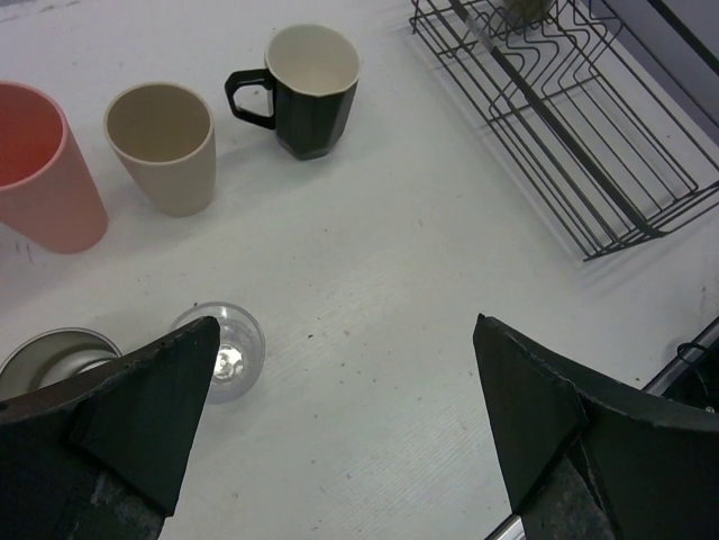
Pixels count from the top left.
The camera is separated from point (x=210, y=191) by 41 cm.
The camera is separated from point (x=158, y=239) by 40 cm.
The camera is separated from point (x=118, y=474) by 9 cm.
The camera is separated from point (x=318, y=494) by 36 cm.
